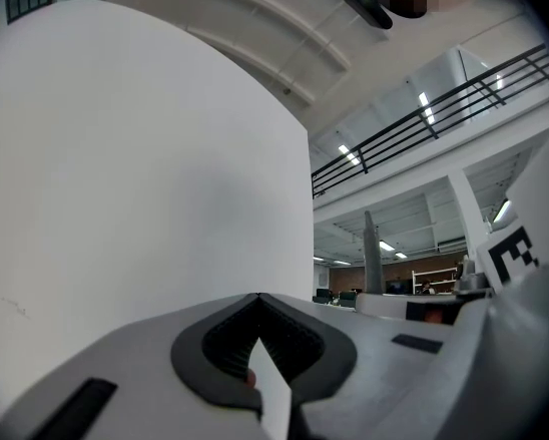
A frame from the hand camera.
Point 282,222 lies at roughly 47 cm from the camera.
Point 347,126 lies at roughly 472 cm from the camera.
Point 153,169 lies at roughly 28 cm from the camera.
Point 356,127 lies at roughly 468 cm from the camera.
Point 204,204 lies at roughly 34 cm from the camera.
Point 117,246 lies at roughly 20 cm from the camera.
